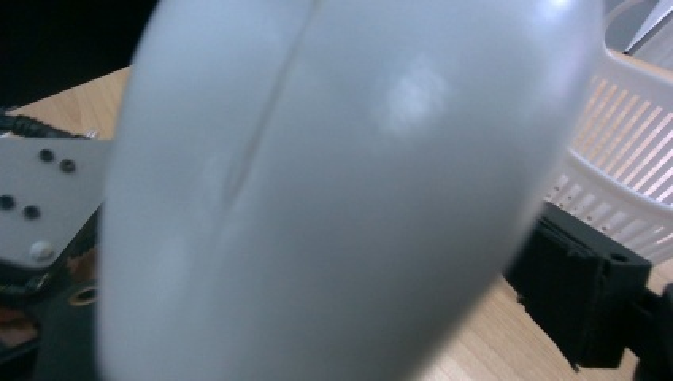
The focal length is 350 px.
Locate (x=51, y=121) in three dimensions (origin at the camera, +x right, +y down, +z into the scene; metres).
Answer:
(-0.279, -0.067, 0.336)

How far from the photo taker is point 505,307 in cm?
21.1

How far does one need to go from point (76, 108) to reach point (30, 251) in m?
0.30

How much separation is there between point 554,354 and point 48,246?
0.807 ft

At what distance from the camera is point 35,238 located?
4.52 inches

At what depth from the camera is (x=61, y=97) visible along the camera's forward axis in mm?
359

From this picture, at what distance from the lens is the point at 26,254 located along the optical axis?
113 mm

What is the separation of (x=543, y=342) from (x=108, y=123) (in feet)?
1.30

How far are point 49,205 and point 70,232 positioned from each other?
12 mm

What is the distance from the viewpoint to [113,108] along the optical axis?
1.128 ft

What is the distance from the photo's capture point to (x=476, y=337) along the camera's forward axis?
201 millimetres

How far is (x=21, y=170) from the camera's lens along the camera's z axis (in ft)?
0.39

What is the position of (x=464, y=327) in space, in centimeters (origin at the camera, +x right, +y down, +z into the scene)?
(7.7, 8.2, 20.5)

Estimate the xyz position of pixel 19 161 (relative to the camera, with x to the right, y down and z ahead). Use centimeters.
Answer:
(-11.0, -1.0, 11.9)

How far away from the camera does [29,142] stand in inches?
4.81

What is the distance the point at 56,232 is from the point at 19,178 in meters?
0.02

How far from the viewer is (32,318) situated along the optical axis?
14.1 centimetres
